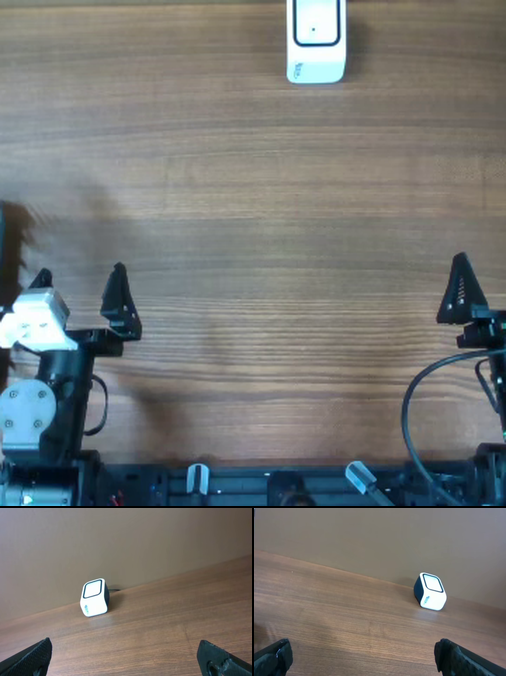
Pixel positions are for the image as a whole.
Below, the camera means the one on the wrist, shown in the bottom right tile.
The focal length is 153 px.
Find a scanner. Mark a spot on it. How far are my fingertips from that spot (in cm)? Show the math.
Where the fingertips would meet: at (363, 646), depth ≈ 9.5 cm
Scanner: at (430, 592), depth ≈ 51.1 cm
Ahead = object depth - fingertip depth = 51.1 - 9.5 = 41.6 cm
Right of the fingertips ≈ 22.2 cm
Down from the fingertips ≈ -3.7 cm
Straight-line distance = √(ahead² + right² + down²) = √(41.6² + 22.2² + (-3.7)²) = 47.3 cm
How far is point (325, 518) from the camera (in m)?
0.519
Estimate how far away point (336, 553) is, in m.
0.584
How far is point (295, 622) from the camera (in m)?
0.325
